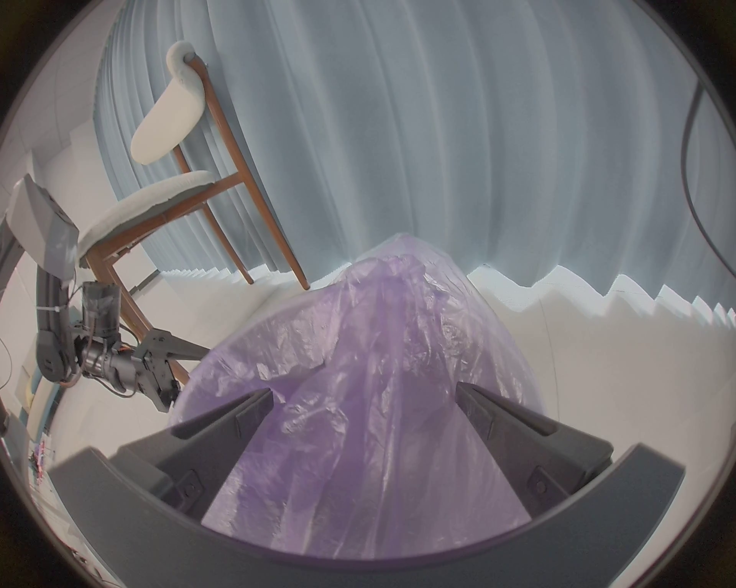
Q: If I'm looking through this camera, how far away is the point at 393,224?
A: 457 millimetres
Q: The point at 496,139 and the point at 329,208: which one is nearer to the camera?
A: The point at 496,139
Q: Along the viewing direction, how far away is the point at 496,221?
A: 360 millimetres
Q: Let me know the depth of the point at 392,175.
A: 392 millimetres
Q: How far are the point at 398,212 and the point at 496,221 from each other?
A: 221 millimetres
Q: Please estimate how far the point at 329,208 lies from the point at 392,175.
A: 201 millimetres
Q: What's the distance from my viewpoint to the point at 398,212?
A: 444 millimetres
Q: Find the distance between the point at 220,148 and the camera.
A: 400 millimetres
